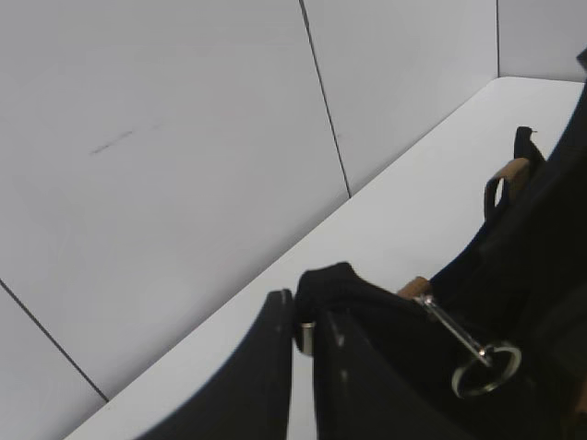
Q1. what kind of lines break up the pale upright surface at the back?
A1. thin dark seams

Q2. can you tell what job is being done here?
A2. Not clearly, a dark object is close to the camera but no definite action shows.

Q3. The white panelled wall @ <185, 136> — depth? Tell me briefly.
A3. 19 inches, roughly.

Q4. What's the range from the camera to the spot at <583, 17>? Tell me briefly.
A4. Close to 28 inches.

Q5. Camera distance of the spot at <38, 51>? Answer in a sentence.
A5. I'd say 15 inches.

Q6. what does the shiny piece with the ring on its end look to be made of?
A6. silvery metal, by the look of it

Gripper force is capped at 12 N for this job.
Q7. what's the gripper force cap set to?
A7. The gripper force cap is 12 N.

Q8. From where the camera sits, does the spot at <425, 239> lie nearer than the spot at <68, 206>? Answer yes or no.
A8. no

